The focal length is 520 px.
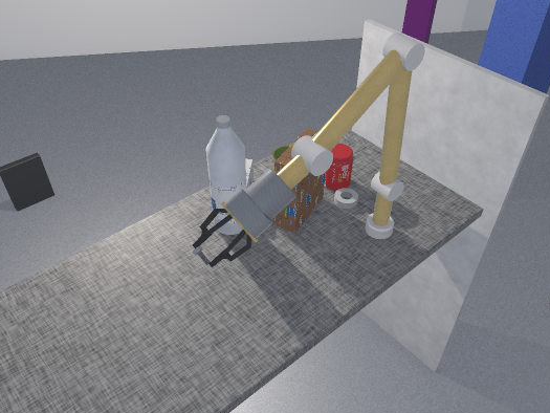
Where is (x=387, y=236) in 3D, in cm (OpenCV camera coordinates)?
(28.0, 7.4, 129.1)

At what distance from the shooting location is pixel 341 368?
6.757 feet

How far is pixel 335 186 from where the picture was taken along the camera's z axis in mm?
1419

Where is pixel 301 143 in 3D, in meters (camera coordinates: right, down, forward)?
(0.048, -0.114, 0.937)

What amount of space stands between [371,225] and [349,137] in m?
0.432

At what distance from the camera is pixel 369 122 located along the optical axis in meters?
1.715

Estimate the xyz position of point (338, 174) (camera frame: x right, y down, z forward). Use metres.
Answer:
(0.172, -0.086, 1.391)

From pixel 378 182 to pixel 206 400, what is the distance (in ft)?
1.988

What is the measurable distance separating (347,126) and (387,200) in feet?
1.117

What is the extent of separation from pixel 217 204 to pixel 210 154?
143 mm

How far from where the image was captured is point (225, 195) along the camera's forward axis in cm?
122.3

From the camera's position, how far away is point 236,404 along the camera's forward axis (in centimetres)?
99.2

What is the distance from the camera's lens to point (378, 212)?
4.126 ft

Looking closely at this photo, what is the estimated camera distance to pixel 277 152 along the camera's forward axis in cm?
154.5

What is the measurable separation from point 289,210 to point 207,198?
0.856 ft

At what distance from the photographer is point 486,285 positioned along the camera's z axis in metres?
2.372

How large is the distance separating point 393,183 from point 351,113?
0.995ft

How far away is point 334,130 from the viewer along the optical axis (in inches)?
36.80
